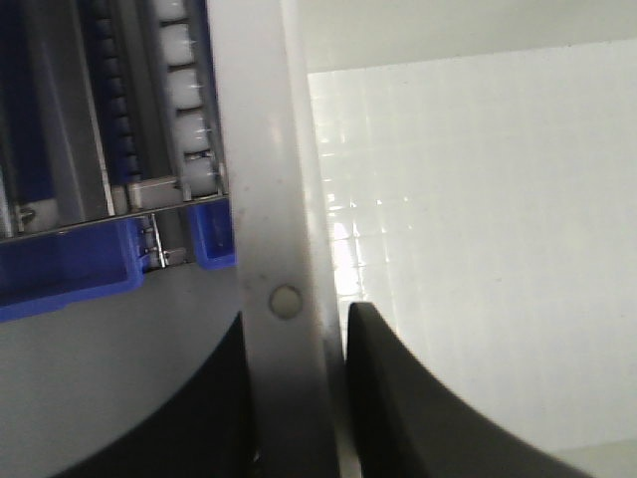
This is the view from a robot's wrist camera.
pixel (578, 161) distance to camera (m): 0.32
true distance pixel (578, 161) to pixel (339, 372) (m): 0.29
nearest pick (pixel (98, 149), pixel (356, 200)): pixel (356, 200)
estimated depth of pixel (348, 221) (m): 0.32
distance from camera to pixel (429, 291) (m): 0.31
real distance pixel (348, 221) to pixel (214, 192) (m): 0.12
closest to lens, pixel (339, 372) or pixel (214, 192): pixel (339, 372)
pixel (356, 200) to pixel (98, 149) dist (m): 0.20
